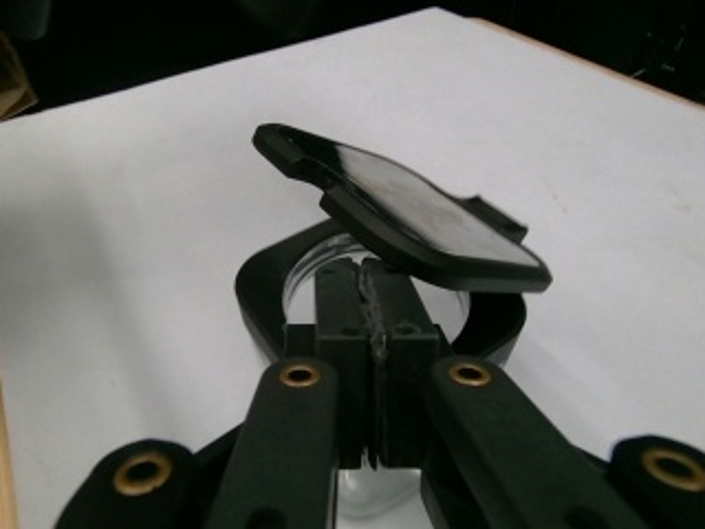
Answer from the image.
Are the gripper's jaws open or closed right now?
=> The gripper's jaws are closed, pressed together in the middle.
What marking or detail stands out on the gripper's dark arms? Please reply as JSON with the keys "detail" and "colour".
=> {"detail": "round metal rings around holes", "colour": "brass"}
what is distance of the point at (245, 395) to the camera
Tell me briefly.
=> It's about 21.2 centimetres away.
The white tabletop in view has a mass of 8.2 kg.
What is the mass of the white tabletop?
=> The white tabletop has a mass of 8.2 kg.
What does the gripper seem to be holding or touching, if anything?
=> A black-rimmed object with a clear, round inside
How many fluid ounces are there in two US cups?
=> 16 fluid ounces
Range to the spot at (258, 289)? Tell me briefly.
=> It's 14.9 centimetres away.
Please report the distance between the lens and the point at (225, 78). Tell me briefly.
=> Maybe 43.1 centimetres.
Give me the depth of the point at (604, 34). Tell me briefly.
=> Somewhere near 170.3 centimetres.
